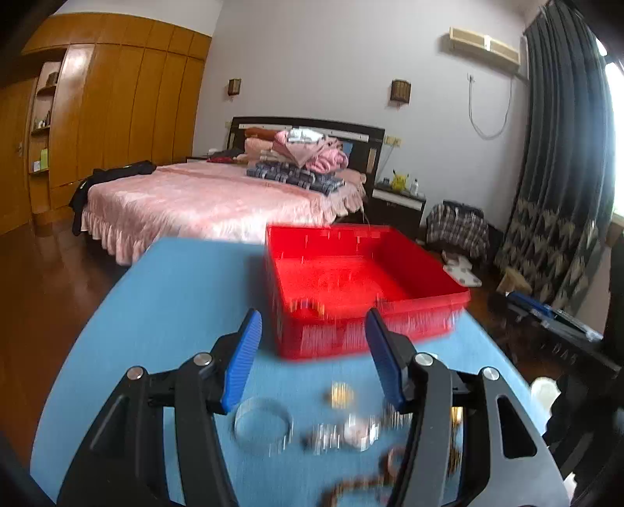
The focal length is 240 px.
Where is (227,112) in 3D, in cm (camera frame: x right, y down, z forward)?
(-120.2, -199.9, 273.9)

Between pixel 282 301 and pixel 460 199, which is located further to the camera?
pixel 460 199

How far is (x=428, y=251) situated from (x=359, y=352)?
2.140 m

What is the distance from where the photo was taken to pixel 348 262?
0.453 metres

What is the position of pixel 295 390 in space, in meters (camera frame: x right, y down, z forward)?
(-0.017, 0.124, 0.196)

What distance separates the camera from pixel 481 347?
26.6 centimetres

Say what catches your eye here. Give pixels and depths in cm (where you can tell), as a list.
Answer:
- red plastic tray (421, 302): 23.7 cm
- watch (351, 431): 15.7 cm
- gold ring (340, 394)
- clear bangle (263, 425)
- blue table (168, 296): 27.8 cm
- pink bed (211, 199): 88.2 cm

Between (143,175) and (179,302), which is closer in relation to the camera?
(179,302)

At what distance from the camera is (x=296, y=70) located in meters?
2.205

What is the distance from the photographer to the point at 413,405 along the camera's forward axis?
0.061 m

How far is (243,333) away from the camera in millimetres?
88

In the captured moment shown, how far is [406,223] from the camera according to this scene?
1995 millimetres

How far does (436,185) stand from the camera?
6.970ft

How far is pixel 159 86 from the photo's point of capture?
2107 millimetres

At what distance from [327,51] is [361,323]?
2.978 meters

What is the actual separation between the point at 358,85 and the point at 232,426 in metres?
2.771

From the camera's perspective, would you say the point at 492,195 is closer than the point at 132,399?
No

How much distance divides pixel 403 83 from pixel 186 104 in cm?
298.1
